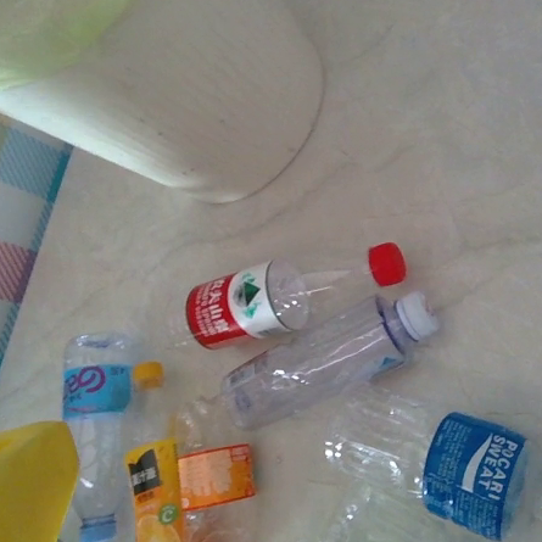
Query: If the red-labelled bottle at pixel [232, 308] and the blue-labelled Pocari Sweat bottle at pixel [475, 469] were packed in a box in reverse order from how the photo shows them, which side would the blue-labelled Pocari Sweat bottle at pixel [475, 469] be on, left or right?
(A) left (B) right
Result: A
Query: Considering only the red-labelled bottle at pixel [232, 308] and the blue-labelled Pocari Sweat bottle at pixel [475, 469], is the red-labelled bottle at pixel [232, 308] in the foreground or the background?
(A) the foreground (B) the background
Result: B
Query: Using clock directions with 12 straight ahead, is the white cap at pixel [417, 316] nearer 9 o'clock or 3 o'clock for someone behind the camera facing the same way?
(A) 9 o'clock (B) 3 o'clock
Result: B
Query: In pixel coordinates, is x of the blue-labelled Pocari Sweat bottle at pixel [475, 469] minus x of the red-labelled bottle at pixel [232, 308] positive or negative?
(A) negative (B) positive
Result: B
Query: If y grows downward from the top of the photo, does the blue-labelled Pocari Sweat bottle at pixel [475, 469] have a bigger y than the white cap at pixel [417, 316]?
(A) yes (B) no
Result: A
